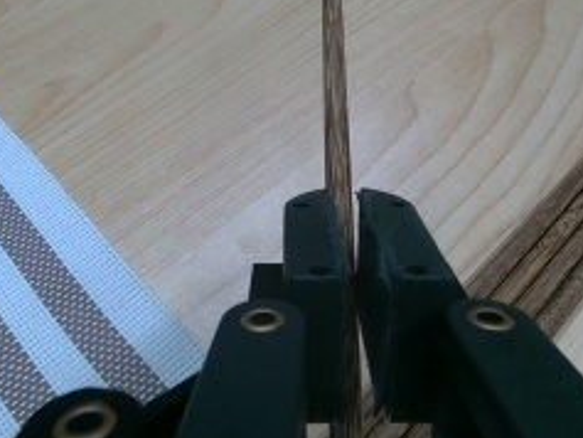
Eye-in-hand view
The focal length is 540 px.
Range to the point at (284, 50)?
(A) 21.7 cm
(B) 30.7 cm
A

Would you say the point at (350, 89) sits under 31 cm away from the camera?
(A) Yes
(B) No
A

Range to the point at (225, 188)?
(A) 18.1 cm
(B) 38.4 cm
A

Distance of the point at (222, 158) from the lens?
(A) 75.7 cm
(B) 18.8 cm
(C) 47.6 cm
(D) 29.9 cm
B

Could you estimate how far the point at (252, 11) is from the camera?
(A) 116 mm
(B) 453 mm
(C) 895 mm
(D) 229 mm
D

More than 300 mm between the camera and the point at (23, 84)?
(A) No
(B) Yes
A

